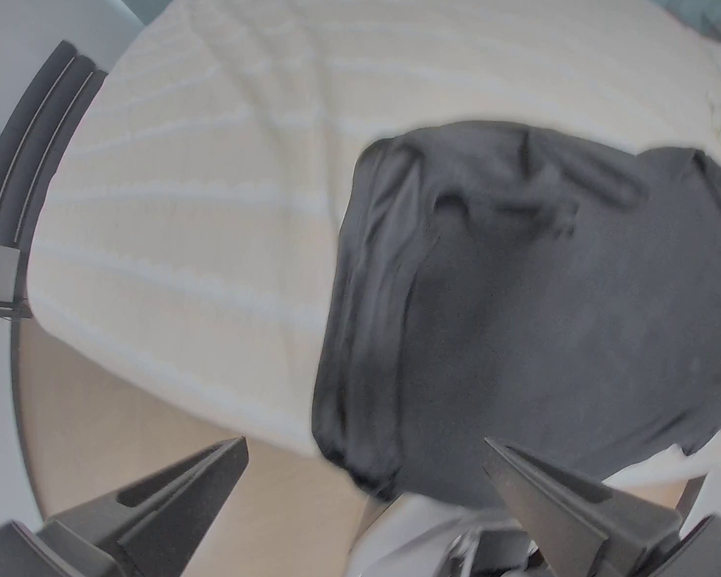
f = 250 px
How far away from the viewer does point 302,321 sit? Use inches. 6.5 inches
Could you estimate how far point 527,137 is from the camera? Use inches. 6.6 inches
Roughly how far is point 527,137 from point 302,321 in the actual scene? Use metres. 0.226 metres
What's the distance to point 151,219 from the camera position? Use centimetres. 19.9 centimetres
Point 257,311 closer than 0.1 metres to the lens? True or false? False
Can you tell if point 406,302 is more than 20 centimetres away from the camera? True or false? False
